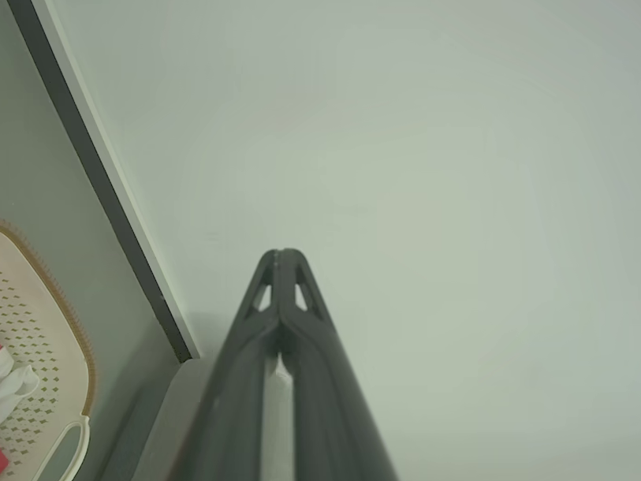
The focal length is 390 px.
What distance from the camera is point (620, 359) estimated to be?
780 mm

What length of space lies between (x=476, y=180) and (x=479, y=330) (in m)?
0.322

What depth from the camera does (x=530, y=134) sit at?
0.597m

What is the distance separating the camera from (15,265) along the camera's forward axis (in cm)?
36.2

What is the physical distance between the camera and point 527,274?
71.7 cm

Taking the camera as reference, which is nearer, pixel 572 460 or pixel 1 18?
pixel 1 18

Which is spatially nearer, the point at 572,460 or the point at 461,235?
the point at 461,235

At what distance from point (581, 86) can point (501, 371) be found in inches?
22.30

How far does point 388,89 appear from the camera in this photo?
574mm

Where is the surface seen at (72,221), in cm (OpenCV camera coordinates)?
(-43.0, -3.4, 62.9)

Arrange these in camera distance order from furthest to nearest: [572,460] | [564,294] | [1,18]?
[572,460], [564,294], [1,18]

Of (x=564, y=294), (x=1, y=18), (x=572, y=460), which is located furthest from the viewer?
(x=572, y=460)

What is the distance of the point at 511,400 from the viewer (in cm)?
87.4

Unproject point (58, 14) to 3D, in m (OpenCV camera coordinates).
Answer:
(-0.378, -0.331, 0.520)

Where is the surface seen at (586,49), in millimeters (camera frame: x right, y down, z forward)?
(349, -251, 535)

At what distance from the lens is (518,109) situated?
58.0 centimetres

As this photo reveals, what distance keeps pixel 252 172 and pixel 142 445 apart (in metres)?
0.545

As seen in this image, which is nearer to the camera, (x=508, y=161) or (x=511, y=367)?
(x=508, y=161)

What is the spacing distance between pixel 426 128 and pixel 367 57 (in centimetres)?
13.8

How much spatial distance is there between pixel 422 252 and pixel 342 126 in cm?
26.8

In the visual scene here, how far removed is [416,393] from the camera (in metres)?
0.899

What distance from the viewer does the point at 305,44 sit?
0.546 meters

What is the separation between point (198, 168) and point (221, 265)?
201mm
